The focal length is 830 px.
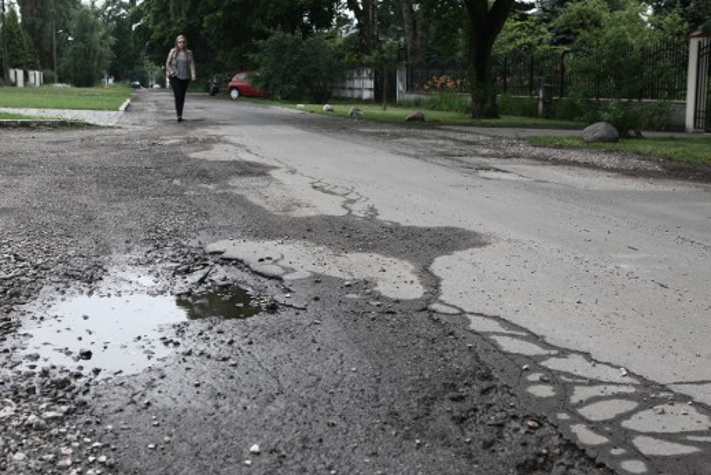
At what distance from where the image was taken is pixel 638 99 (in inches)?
774

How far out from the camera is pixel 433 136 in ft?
58.1

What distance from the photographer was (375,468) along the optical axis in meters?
2.83

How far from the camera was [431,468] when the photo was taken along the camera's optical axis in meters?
2.85

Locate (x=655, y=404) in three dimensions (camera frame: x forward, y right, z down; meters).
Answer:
(3.40, 1.22, 0.68)

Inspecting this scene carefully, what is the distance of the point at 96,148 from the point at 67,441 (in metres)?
10.3

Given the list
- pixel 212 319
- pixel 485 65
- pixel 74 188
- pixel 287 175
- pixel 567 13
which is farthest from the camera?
pixel 567 13

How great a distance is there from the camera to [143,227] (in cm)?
682

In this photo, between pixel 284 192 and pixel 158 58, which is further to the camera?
pixel 158 58

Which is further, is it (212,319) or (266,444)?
(212,319)

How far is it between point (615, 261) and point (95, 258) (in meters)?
3.70

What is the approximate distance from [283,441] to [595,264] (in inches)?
139

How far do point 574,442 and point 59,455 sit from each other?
183cm

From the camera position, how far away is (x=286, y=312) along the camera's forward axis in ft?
15.2

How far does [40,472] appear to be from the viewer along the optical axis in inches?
108

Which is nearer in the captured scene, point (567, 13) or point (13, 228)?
point (13, 228)

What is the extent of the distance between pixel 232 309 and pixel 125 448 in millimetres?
1776

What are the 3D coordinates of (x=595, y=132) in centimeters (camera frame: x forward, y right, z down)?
(1672, 483, -212)

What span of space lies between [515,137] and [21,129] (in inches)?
395

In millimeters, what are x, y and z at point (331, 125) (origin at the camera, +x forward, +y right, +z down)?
(20986, -612, -2851)

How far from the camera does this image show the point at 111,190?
343 inches

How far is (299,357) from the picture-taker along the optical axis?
3902mm

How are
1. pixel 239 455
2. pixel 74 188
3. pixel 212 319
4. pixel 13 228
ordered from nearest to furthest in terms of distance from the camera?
1. pixel 239 455
2. pixel 212 319
3. pixel 13 228
4. pixel 74 188
